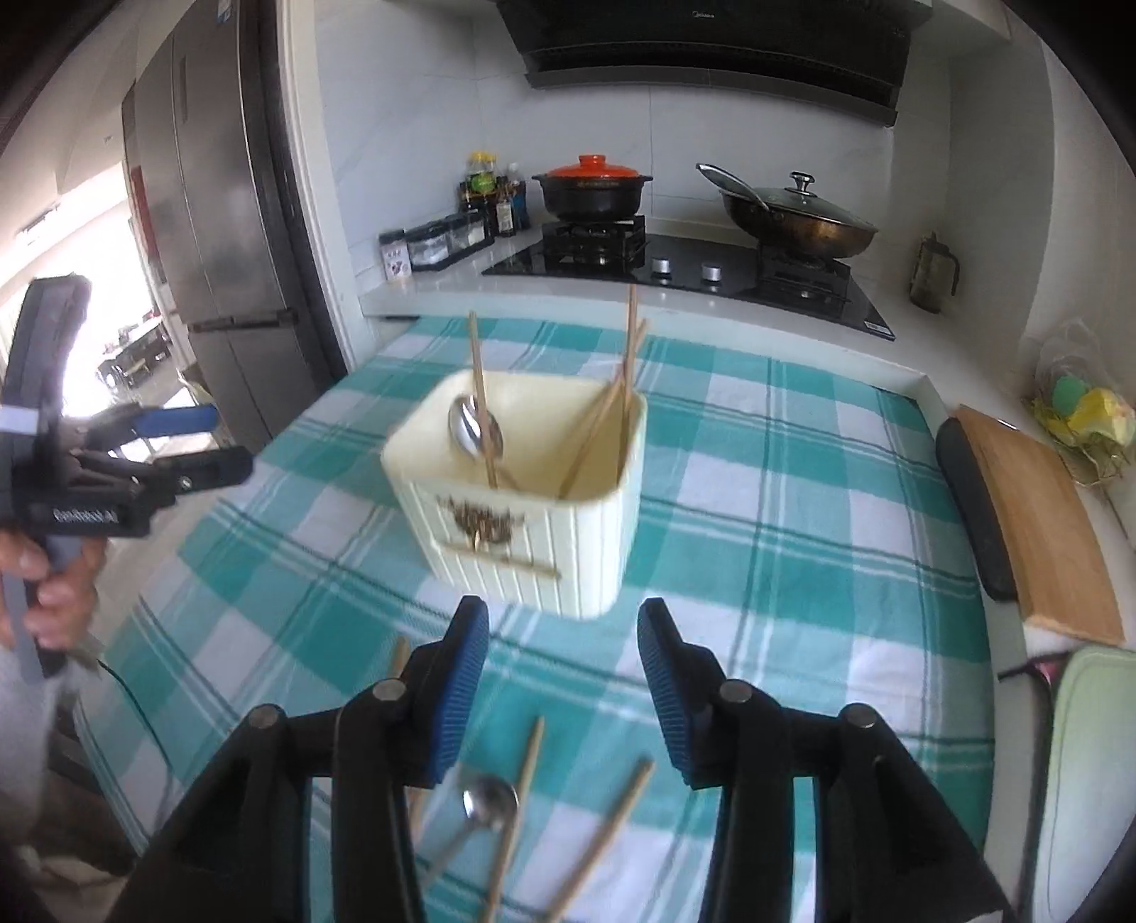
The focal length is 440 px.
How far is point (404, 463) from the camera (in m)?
0.291
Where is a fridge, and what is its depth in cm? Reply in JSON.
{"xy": [270, 299], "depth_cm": 79.4}
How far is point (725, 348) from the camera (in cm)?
58.5
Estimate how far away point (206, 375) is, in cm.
120.2
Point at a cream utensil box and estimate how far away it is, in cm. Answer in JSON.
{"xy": [526, 546], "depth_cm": 26.7}
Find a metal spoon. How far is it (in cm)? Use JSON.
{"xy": [490, 799], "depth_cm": 21.0}
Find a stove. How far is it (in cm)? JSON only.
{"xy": [617, 251], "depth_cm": 77.3}
